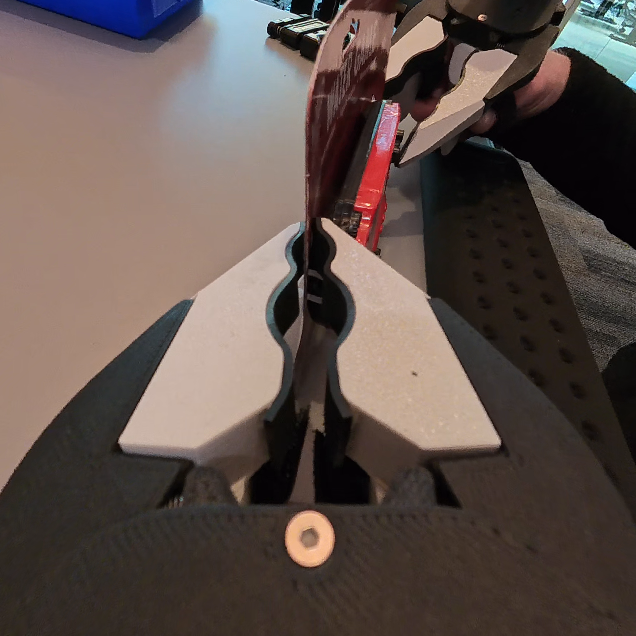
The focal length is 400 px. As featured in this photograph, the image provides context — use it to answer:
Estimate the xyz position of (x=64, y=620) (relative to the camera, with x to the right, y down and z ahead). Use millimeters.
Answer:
(-28, 32, 47)

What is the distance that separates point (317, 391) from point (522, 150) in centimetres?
31.1

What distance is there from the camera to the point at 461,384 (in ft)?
0.251

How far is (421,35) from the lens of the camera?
25.0 cm

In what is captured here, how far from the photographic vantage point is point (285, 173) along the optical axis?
0.967 feet

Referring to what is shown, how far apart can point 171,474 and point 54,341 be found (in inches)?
6.09

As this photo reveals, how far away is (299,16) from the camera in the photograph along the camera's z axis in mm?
480

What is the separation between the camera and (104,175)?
0.244 metres

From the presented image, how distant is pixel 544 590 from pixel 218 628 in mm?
37

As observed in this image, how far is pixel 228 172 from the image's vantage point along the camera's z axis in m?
0.276

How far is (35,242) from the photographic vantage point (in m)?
0.205

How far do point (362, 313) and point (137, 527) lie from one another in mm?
57

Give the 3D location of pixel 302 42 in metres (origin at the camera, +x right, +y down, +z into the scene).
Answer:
(-0.019, -0.323, 0.416)

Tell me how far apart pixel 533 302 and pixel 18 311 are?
28.4cm

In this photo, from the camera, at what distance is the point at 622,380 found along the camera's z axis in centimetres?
33.4

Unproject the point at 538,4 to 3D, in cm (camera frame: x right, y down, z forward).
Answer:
(14.6, -20.9, 23.6)

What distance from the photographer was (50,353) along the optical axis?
17.9 centimetres
